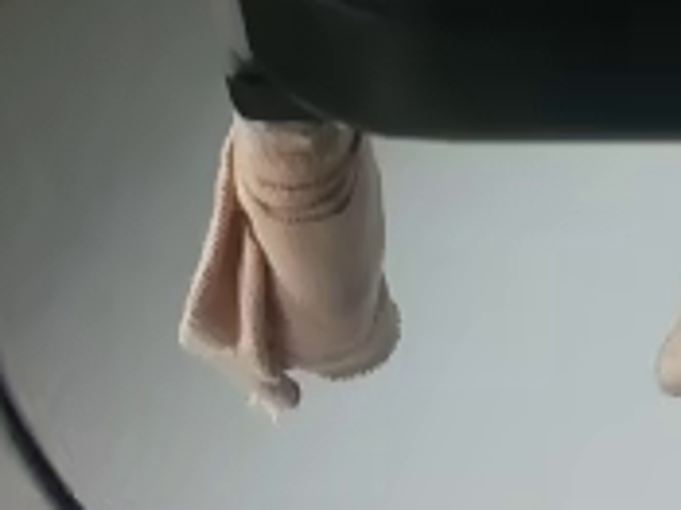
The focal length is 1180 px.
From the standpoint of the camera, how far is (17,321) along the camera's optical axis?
1.716 ft

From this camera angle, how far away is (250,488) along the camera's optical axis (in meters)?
0.40

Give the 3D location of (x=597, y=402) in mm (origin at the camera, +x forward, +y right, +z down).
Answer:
(347, 76, 44)

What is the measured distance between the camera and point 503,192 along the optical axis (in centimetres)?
42.4

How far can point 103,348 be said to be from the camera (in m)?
0.48

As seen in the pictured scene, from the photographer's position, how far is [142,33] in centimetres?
64.5

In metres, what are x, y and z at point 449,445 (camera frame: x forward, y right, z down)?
(0.364, 0.034, 0.059)

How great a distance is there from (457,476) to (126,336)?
17.6 centimetres

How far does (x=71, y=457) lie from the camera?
449 millimetres

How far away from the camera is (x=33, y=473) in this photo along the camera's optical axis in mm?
452

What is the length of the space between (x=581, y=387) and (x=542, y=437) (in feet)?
0.07

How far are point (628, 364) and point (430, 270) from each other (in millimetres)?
91

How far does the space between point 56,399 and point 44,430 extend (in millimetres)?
14

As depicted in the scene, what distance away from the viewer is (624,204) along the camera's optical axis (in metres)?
0.39

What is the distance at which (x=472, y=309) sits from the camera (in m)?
0.40

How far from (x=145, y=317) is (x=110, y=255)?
0.05 metres

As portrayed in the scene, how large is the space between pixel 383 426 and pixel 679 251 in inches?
4.36

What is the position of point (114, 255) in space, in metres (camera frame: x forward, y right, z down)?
(0.521, -0.096, 0.000)

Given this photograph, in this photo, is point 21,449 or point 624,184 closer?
point 624,184
